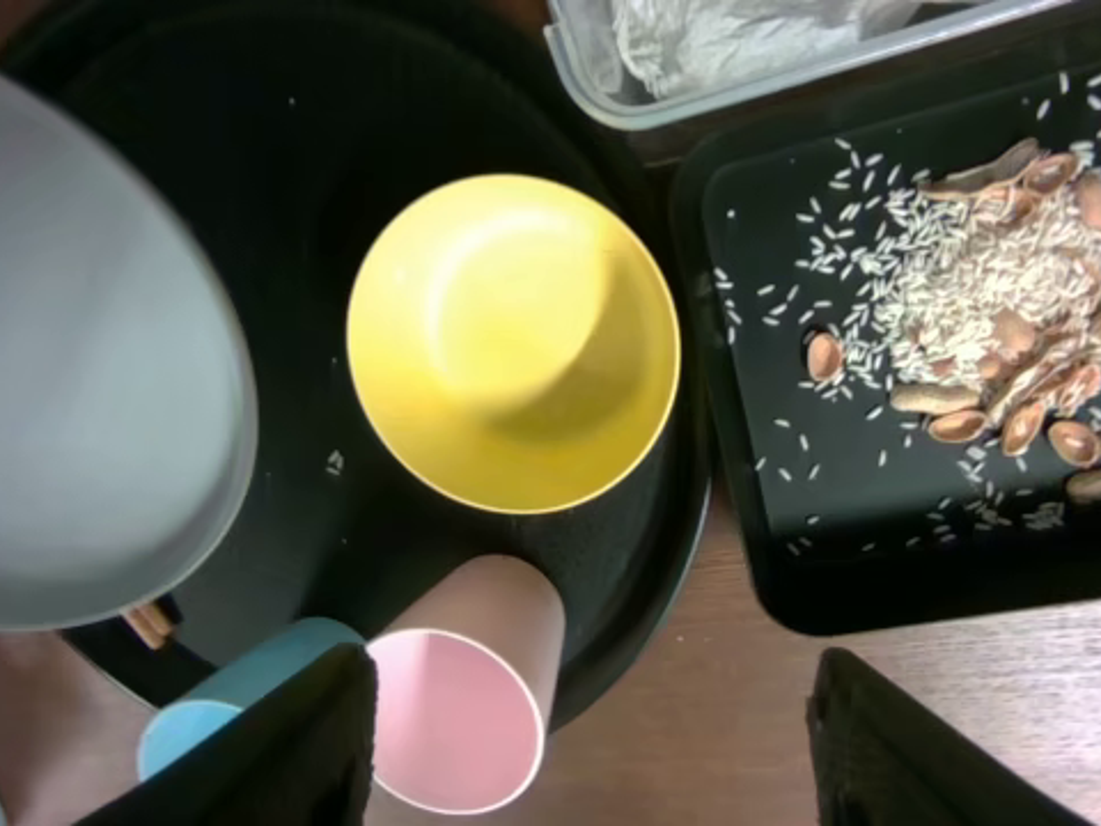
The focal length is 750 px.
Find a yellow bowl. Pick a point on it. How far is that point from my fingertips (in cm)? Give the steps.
Where the fingertips would meet: pixel (586, 684), depth: about 9.5 cm
Yellow bowl: pixel (514, 336), depth: about 30.4 cm
Forward = object depth - fingertip depth = 30.4 - 9.5 = 20.9 cm
Right of the fingertips: about -2.9 cm
Down from the fingertips: about -6.5 cm
Straight-line distance = sqrt(forward^2 + right^2 + down^2) = sqrt(20.9^2 + (-2.9)^2 + (-6.5)^2) = 22.1 cm
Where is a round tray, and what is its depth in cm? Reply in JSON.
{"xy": [297, 111], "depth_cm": 30.0}
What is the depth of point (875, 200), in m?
0.27
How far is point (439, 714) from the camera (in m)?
0.30
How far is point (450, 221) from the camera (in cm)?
28.6
